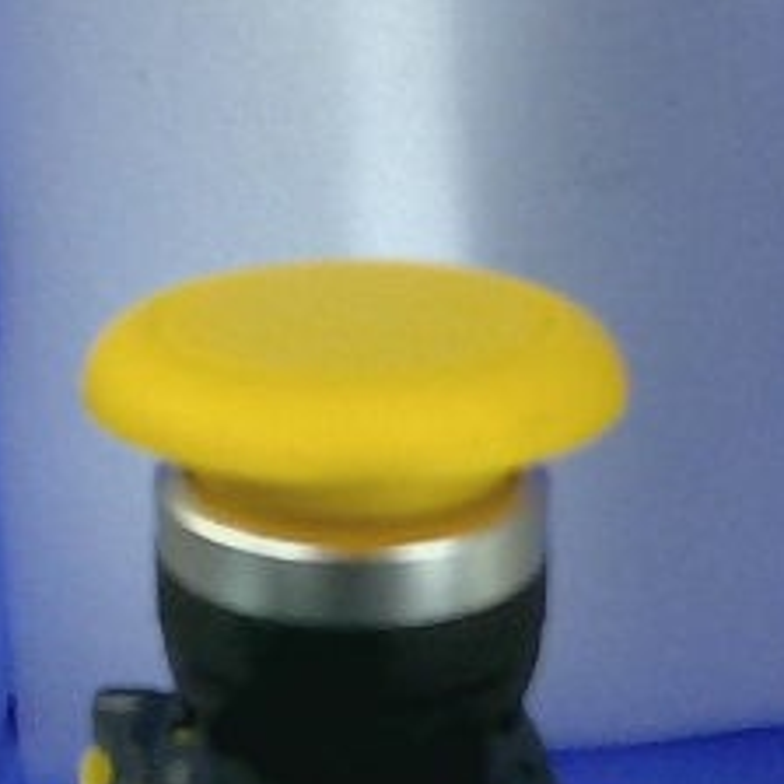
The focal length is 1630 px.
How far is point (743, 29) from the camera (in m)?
0.313
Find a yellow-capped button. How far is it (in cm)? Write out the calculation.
Pixel: (330, 393)
Edges: (89, 399), (624, 387)
Size in pixels = √((624 - 89)² + (399 - 387)²) = 535 px
Real size ≈ 4.2 cm
Depth = focal length × real size / size in pixels = 1630 × 4.2 / 535 = 12.8 cm
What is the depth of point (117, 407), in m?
0.125
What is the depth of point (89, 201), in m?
0.319
